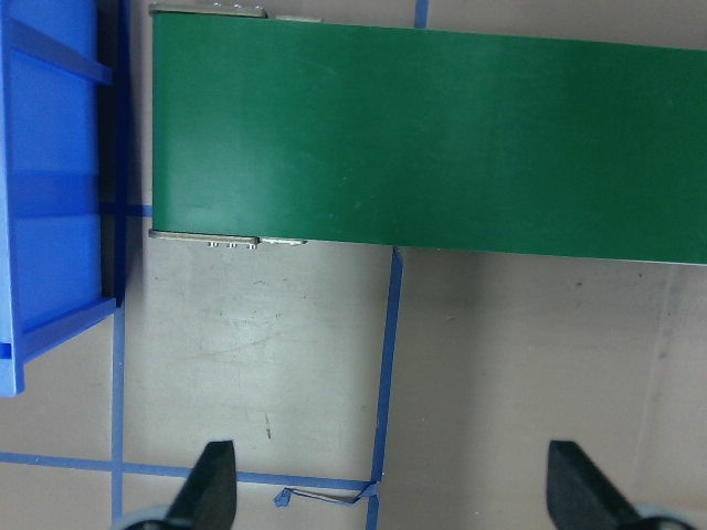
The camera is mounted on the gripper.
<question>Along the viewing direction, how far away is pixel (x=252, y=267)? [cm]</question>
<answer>Looks like 44.5 cm.</answer>
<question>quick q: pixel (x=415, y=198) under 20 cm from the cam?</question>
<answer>no</answer>
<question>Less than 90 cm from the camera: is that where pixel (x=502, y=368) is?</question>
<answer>yes</answer>
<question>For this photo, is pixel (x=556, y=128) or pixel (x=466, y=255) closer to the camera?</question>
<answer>Pixel (x=556, y=128), it seems.</answer>
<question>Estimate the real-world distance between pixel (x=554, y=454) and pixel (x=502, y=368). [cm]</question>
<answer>They're about 33.0 cm apart.</answer>
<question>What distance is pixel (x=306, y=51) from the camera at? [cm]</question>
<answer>About 35.4 cm.</answer>
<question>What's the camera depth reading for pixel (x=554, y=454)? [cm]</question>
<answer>Roughly 14.0 cm from the viewpoint.</answer>
